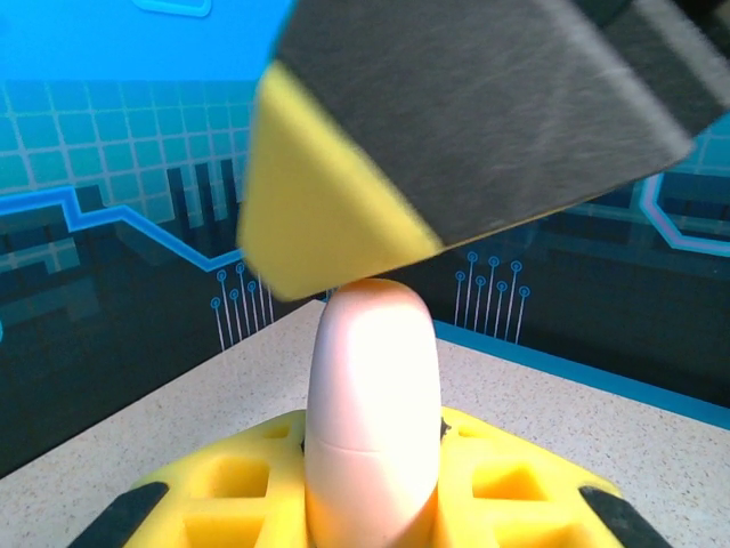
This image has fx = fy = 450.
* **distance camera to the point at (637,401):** 59.2 cm
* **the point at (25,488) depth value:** 47.1 cm
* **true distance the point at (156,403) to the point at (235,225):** 27.7 cm
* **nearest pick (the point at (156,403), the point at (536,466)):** The point at (536,466)
